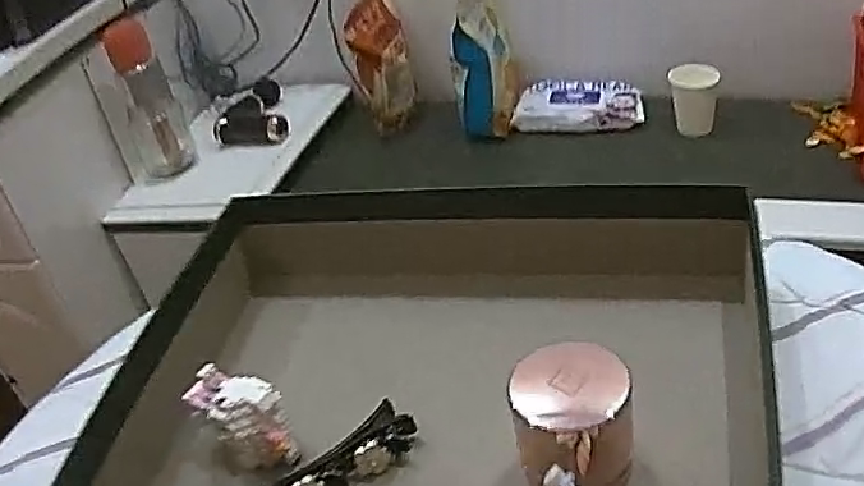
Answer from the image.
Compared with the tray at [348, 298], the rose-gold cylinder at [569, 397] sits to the right in the photo.
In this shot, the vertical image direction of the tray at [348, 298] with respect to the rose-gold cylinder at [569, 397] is up.
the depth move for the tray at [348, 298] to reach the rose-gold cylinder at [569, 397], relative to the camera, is closer
